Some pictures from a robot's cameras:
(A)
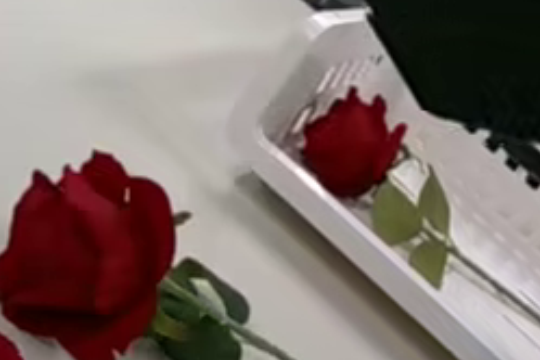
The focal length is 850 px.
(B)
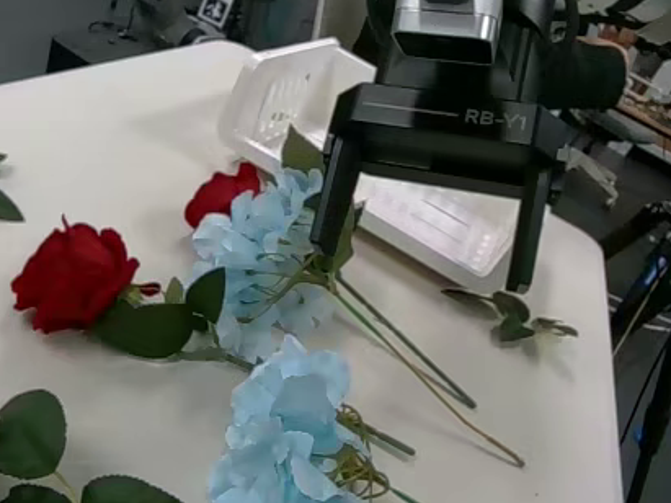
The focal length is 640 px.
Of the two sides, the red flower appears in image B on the left.
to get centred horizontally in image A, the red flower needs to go right.
